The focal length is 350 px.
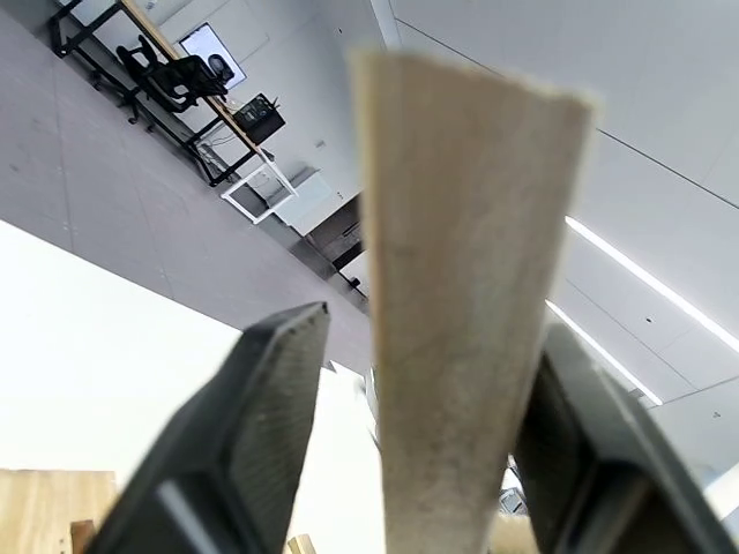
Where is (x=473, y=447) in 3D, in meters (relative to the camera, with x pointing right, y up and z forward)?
(0.018, -0.030, 0.068)

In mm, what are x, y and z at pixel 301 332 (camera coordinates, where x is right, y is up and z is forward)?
(-17, -8, 77)

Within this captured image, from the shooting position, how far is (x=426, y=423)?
0.066m

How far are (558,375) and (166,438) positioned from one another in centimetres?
6.6

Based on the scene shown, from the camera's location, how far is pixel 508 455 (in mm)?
70

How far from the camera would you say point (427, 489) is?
0.242 feet

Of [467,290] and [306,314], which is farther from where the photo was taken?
[306,314]

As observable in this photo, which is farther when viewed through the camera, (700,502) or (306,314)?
(306,314)

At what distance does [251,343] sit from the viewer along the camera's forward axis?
0.225ft

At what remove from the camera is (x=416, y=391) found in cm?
6.4

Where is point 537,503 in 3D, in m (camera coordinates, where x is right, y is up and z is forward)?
(0.029, -0.039, 0.065)

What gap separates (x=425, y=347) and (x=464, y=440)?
0.071 feet

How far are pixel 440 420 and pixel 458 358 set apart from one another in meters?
0.014

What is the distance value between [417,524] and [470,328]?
0.057 metres

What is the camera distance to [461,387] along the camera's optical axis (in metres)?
0.063

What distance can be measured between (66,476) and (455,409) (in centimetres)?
27.9

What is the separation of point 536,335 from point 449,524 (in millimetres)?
55

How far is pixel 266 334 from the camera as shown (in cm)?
7.0

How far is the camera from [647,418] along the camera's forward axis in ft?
0.183

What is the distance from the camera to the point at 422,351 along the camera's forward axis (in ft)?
0.200
